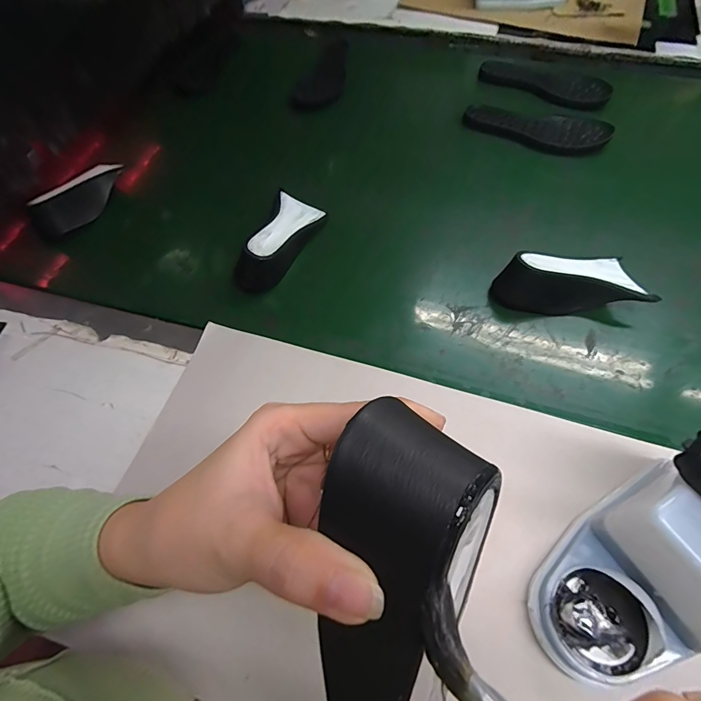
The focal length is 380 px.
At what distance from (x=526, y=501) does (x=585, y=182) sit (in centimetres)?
48.4

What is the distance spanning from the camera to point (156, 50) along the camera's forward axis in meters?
0.656

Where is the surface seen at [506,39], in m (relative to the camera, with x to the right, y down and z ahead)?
(0.312, -0.624, 0.771)

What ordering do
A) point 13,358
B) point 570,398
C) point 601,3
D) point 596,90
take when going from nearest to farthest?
1. point 570,398
2. point 13,358
3. point 596,90
4. point 601,3

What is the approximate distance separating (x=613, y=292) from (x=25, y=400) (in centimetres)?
67.2

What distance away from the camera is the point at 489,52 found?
769mm

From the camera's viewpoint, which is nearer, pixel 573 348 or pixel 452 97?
pixel 573 348

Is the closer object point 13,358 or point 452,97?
point 13,358

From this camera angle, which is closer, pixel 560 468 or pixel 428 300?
pixel 560 468

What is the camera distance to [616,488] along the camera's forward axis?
33.9cm

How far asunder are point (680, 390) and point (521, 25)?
0.786 m

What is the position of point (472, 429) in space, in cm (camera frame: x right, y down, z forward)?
(11.8, 7.7, 37.2)

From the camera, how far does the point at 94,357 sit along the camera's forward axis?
0.451 m

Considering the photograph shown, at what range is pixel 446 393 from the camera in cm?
39.2

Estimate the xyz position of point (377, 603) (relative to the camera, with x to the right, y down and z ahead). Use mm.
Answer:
(8, 74, 113)

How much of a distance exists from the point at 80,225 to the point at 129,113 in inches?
8.68

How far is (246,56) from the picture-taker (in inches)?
31.79

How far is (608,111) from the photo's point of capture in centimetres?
67.9

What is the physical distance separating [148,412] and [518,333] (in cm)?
42.5

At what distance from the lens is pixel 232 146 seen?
765mm

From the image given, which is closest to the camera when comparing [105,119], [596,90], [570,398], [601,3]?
[570,398]

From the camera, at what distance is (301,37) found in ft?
2.781

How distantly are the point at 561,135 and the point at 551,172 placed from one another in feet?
0.290
